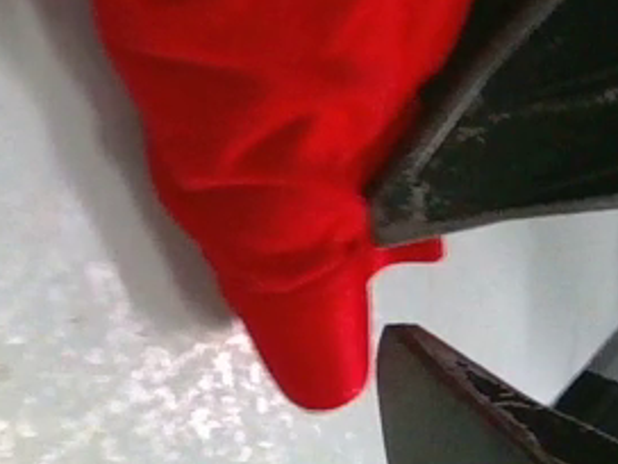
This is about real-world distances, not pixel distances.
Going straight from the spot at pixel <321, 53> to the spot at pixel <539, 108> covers 0.06 metres.
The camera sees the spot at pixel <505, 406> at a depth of 0.11 metres.
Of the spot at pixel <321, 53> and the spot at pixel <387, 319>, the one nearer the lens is the spot at pixel <321, 53>.
